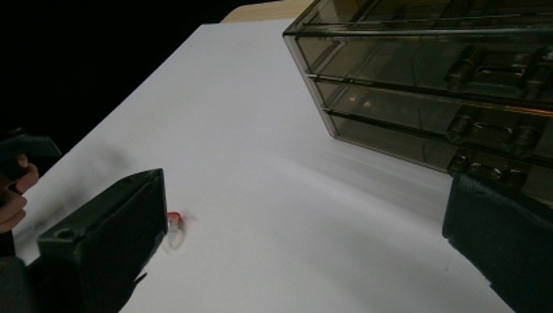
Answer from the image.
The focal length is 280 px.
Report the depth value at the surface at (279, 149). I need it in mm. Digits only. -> 271
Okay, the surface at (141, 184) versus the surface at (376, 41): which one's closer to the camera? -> surface at (141, 184)
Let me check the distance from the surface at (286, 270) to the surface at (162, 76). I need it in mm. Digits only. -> 496
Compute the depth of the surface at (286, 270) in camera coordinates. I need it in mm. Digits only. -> 194
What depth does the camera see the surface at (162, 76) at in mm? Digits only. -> 561
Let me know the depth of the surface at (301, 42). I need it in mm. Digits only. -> 174
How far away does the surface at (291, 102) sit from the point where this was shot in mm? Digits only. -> 307
